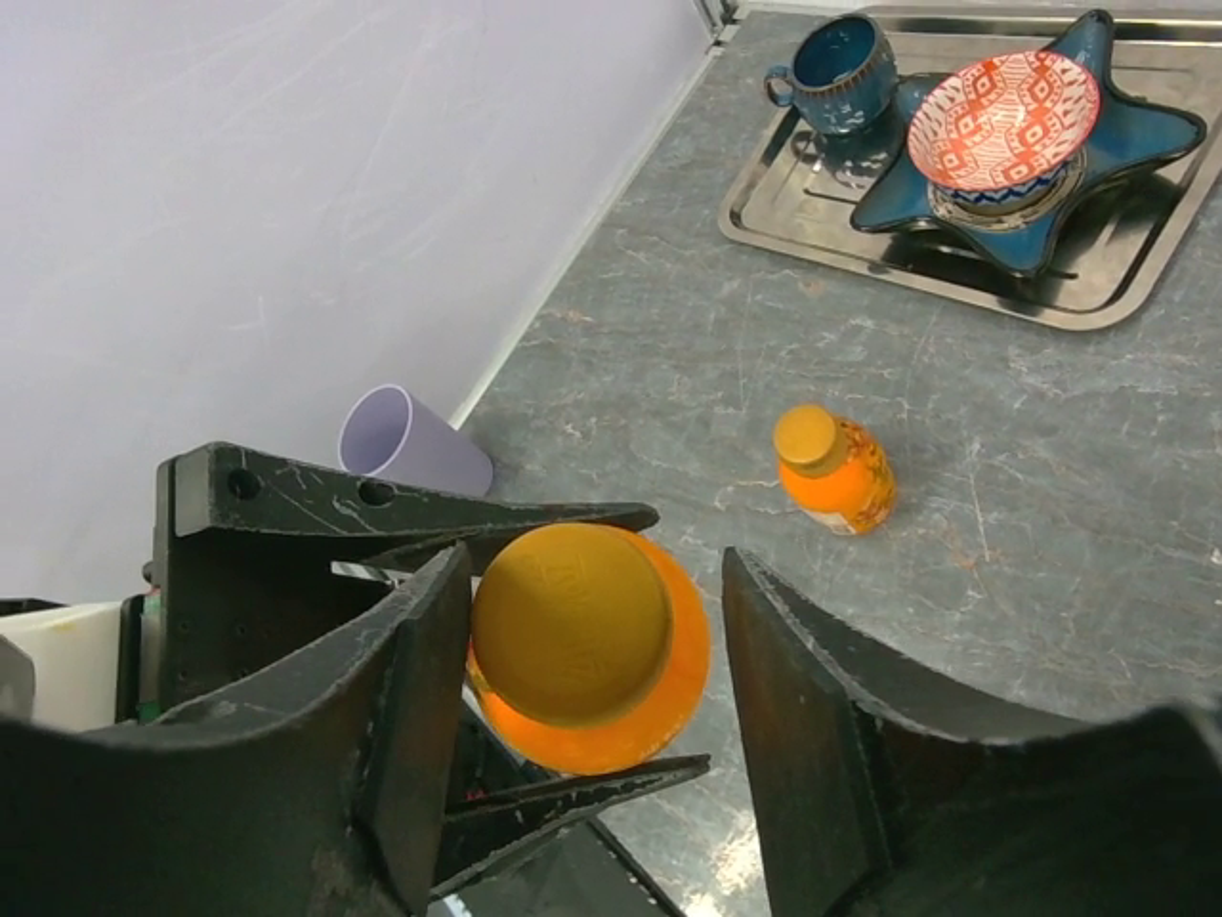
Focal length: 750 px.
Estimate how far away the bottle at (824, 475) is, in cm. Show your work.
True span ≈ 6.2 cm
Edges: (797, 503), (867, 433)
Span in the image = √((867 - 797)² + (503 - 433)²) = 99 px
Depth = focal length × true span / span in the image = 750 × 6.2 / 99 = 47.0 cm
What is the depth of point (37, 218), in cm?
52.9
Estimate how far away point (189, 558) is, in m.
0.166
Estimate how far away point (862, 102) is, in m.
0.620
